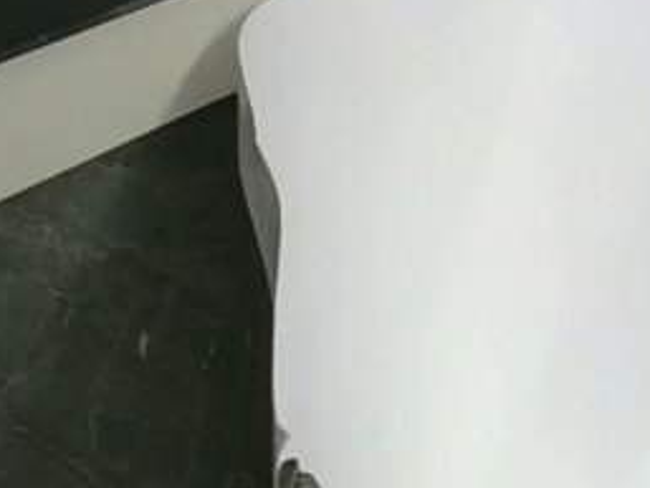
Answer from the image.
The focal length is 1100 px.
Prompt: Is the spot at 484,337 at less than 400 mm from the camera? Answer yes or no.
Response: Yes

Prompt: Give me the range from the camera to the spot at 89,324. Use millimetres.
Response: About 247 mm

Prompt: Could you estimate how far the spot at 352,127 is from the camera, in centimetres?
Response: About 29 cm

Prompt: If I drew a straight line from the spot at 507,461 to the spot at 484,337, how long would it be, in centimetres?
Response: About 4 cm

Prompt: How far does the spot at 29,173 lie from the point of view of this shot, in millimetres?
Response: About 228 mm

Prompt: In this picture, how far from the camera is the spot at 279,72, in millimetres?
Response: About 270 mm

